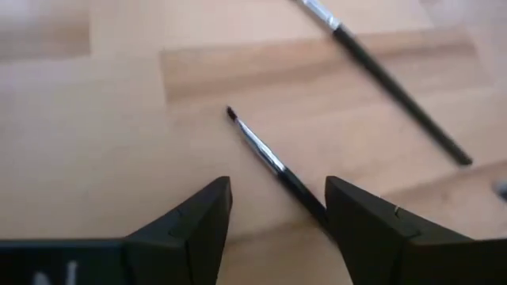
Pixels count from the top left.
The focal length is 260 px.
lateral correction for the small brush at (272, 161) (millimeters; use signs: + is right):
-2
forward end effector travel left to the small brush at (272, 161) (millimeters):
13
